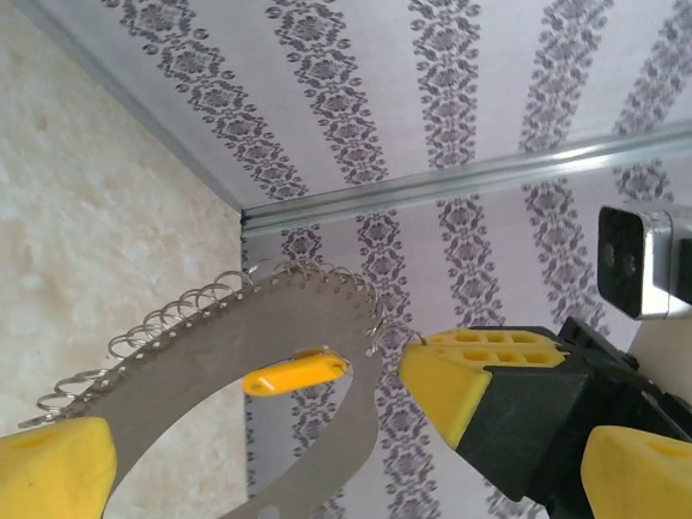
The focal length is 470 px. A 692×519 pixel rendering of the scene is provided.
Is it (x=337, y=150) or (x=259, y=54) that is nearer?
(x=259, y=54)

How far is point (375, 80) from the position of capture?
1.847 feet

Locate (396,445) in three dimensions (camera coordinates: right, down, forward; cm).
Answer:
(7.3, 26.7, 67.0)

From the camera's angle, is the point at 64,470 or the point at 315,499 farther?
the point at 315,499

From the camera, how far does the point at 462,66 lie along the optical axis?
1.816 feet

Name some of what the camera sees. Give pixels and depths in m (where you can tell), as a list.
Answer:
- small yellow key (295, 370): 0.202 m
- keyring (228, 343)

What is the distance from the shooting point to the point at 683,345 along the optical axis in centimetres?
17.4

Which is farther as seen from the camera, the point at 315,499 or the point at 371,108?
the point at 371,108

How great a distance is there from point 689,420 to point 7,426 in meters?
0.371

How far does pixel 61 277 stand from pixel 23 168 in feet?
0.281

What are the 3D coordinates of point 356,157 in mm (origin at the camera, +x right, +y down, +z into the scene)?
(15, -151, 706)

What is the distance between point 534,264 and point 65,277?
0.609 meters

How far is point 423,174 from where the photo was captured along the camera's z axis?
0.765 m

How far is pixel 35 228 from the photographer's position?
1.153ft

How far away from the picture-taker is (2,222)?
32.5 centimetres

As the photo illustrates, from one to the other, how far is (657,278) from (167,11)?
459 mm

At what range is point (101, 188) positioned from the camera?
432mm

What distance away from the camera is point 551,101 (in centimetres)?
62.7
